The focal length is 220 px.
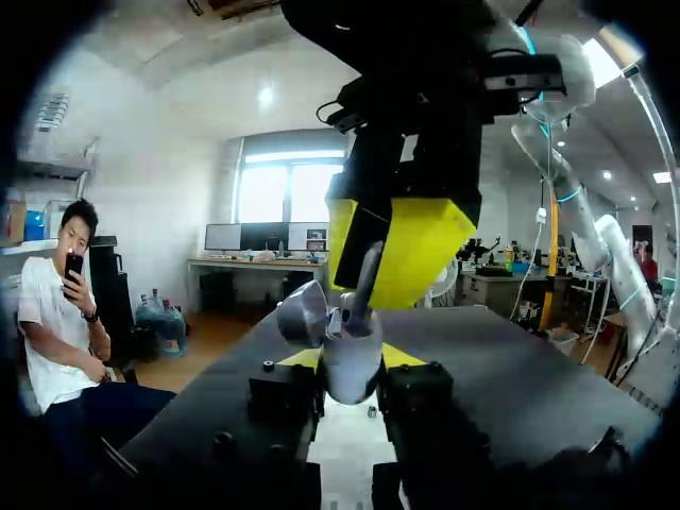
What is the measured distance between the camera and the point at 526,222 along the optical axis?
2354mm

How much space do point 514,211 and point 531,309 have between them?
180.8 cm

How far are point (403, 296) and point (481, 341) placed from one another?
46.3cm

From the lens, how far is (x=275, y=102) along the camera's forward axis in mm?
1989

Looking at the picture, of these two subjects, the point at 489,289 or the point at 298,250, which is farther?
the point at 298,250

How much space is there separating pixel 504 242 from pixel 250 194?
3.618m

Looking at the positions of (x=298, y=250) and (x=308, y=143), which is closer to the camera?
(x=298, y=250)

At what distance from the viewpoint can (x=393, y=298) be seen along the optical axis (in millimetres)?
71

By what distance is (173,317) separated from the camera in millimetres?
1322

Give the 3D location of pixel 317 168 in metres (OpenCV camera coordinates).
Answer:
(-0.451, -1.252, 2.865)

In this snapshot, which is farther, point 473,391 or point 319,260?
point 319,260

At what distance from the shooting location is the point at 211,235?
96.54 inches

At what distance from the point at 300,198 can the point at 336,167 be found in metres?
0.648

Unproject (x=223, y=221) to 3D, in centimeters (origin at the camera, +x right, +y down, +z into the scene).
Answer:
(-181.0, -54.9, 281.0)

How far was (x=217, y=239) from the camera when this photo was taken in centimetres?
245.5

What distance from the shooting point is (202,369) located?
124.9 centimetres

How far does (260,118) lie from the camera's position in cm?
227.3
